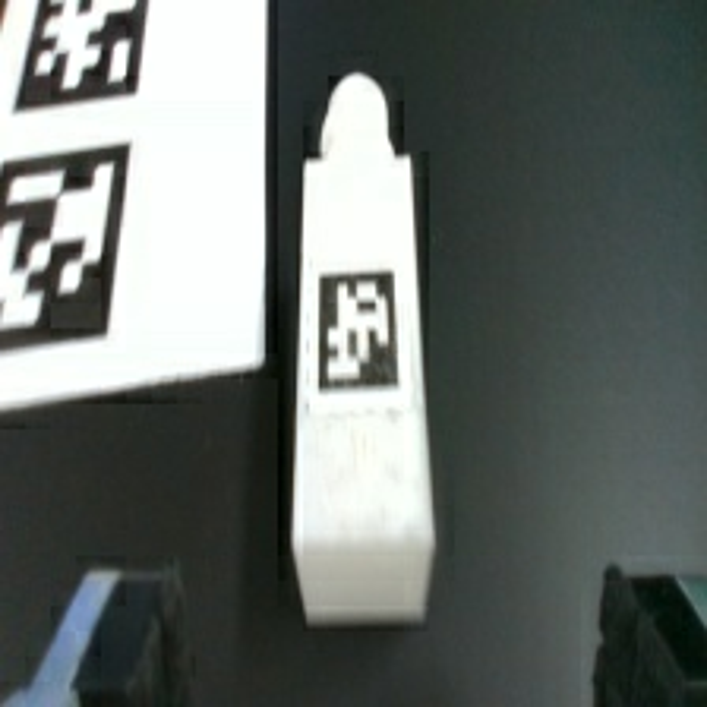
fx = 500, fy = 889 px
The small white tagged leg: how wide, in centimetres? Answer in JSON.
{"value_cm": 2.9}

